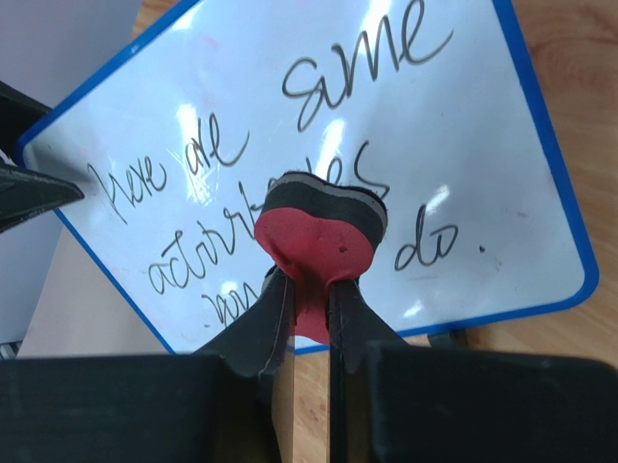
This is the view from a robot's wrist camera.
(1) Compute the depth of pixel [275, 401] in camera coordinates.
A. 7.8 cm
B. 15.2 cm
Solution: A
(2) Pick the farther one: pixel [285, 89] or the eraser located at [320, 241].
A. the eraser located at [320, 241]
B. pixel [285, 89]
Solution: B
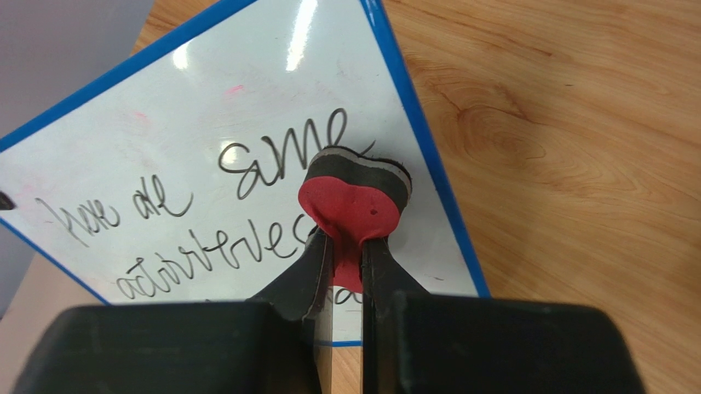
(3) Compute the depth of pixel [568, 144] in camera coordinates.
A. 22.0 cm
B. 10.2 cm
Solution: A
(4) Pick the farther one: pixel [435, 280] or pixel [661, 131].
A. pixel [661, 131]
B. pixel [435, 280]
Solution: A
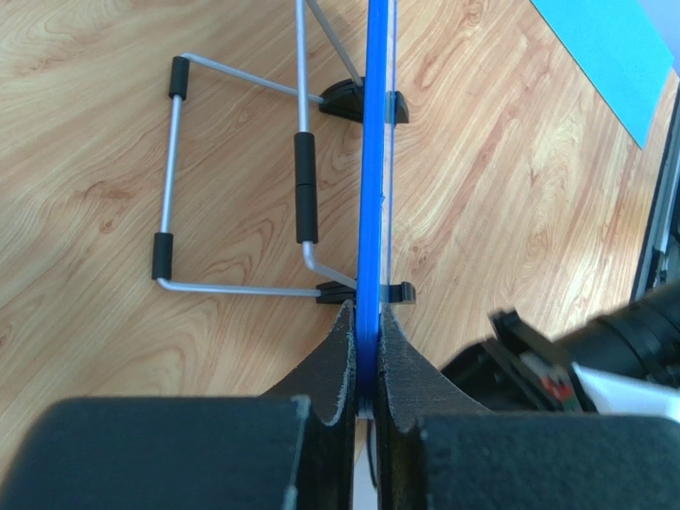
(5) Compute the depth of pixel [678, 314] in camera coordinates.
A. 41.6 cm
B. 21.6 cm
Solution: B
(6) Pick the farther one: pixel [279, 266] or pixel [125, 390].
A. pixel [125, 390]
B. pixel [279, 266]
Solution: B
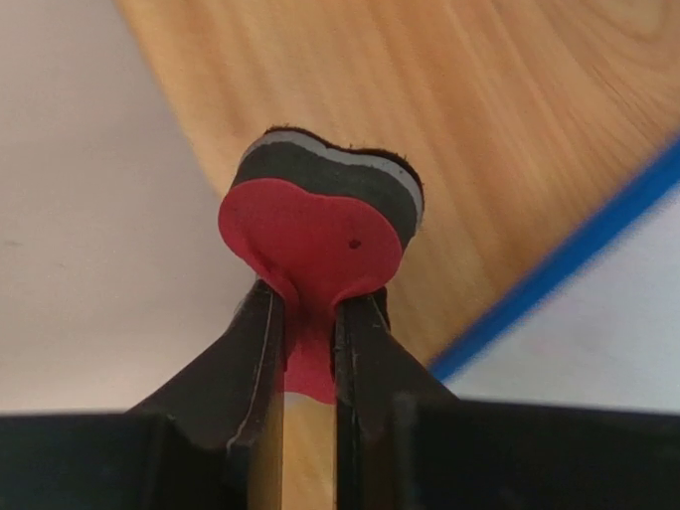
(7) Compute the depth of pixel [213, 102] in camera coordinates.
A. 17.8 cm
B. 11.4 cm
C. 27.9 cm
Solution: A
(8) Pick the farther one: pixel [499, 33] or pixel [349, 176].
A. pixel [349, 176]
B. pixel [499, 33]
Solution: B
